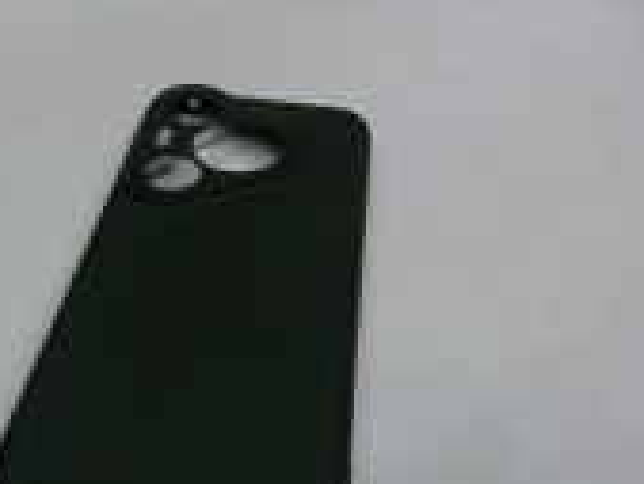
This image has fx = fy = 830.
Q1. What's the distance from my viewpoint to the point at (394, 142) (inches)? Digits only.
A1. 11.5

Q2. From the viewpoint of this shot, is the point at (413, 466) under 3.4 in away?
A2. Nope

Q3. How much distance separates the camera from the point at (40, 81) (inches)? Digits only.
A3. 11.9

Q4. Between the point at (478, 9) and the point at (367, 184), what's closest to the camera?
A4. point at (367, 184)

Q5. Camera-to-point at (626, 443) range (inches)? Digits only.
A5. 8.3

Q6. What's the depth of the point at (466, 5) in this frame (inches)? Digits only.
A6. 14.6

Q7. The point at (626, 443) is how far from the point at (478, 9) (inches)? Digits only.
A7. 8.6

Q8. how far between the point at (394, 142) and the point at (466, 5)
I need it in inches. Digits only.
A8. 4.5

